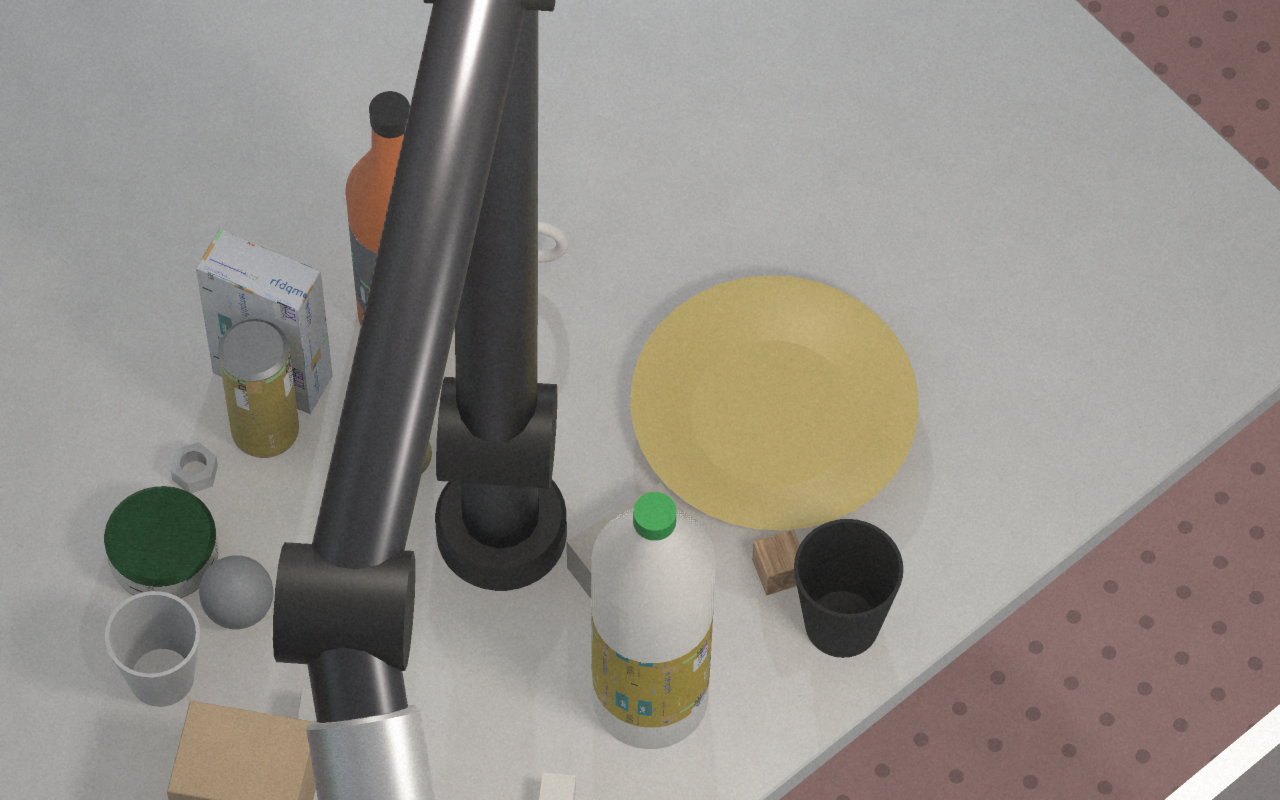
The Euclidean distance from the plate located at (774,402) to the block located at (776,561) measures 0.5ft.
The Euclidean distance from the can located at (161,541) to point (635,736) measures 1.3ft.
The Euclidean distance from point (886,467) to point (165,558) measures 1.8ft.
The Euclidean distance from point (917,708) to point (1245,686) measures 1.0ft.
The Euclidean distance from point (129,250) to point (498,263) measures 1.8ft.
